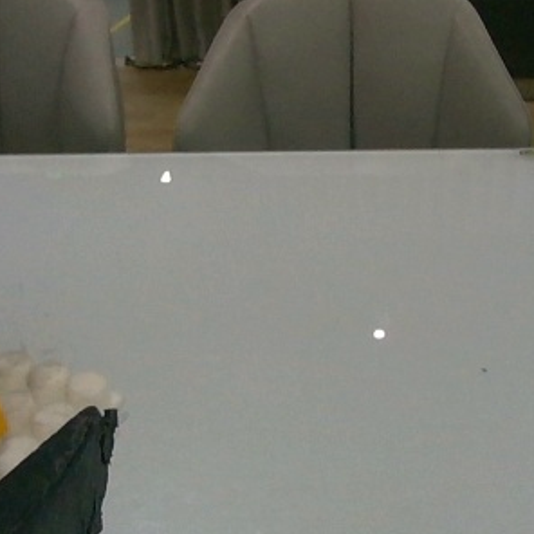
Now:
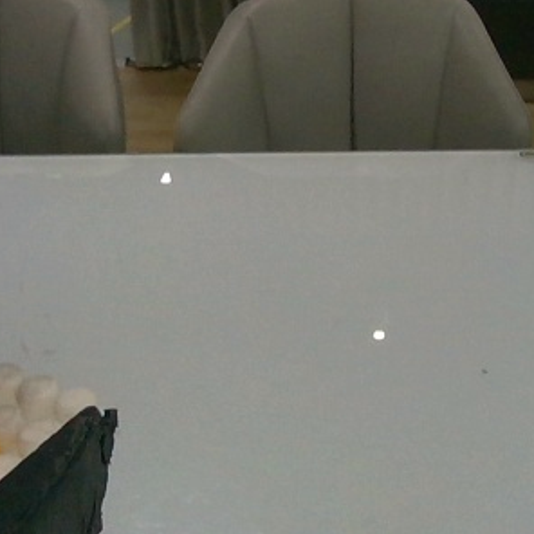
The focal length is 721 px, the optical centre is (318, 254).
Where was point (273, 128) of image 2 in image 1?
[272, 127]
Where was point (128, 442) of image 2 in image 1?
[129, 442]
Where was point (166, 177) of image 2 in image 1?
[166, 176]
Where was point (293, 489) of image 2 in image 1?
[292, 488]
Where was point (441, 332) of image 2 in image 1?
[440, 331]
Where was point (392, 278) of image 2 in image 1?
[392, 277]
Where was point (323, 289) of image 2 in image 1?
[323, 288]
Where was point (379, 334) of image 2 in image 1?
[380, 333]
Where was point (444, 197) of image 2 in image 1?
[444, 196]
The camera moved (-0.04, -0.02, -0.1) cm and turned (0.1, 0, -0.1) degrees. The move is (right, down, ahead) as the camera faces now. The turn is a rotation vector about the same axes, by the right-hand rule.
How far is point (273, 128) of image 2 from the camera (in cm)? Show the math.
In image 1: (272, 127)
Lens distortion: small
Corrected for the turn = (272, 127) rotated by (-0.1, 0, 0.1) degrees = (272, 128)
Parallax in x = 272 - 273 = -1 px, too small to triangulate
Depth by eye: about 99.8 cm
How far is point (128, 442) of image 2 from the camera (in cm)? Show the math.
In image 1: (129, 442)
Lens distortion: small
Corrected for the turn = (129, 442) rotated by (-0.1, 0, 0.1) degrees = (129, 443)
Parallax in x = 129 - 128 = 1 px, too small to triangulate
Depth by eye: about 46.1 cm
